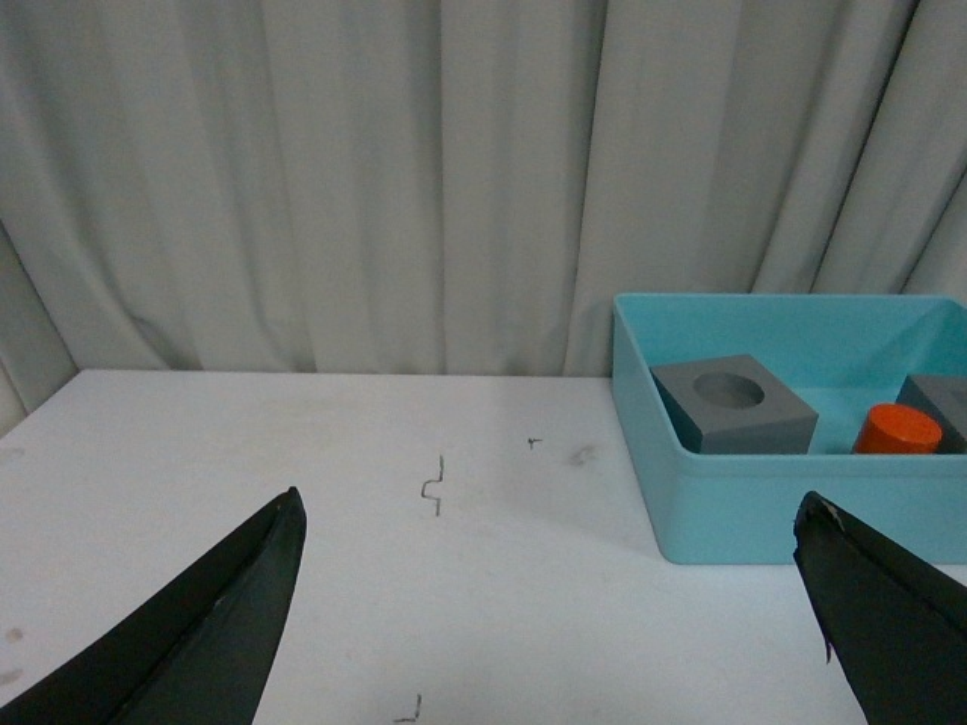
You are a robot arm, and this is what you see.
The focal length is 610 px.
the orange cylinder left or right of hand: Right
camera range to the orange cylinder: 16.2in
sideways move to the square-recess cube located at [727, 404]: Right: 7.0in
the square-recess cube located at [727, 404] along-axis offset from the jaw tips: 12.0in
